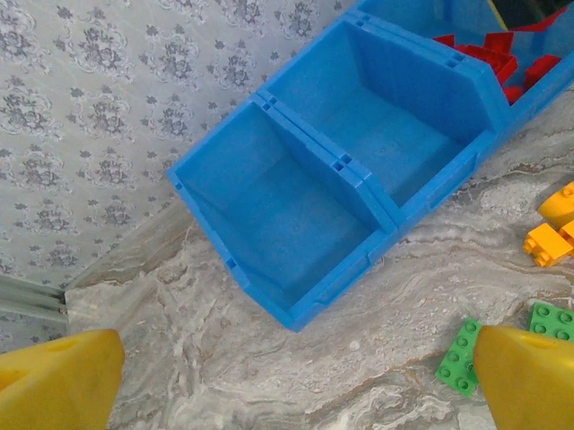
**If I'm facing the camera, should I look to my left or right of the green brick located at (462, 357) to find the orange brick located at (556, 237)?
[A] right [B] left**
B

**Which side of the orange brick located at (556, 237) do I nudge, left or right, so it ends up farther from the middle of the image?
[A] left [B] right**
A

